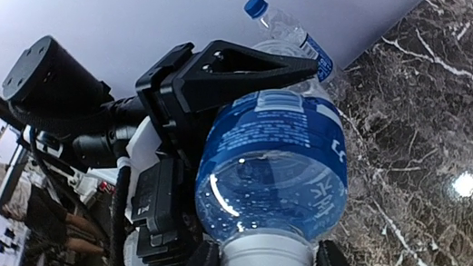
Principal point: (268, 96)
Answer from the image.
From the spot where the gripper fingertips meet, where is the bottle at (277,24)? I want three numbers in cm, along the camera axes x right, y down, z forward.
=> [1.4, -15.7, 34.8]
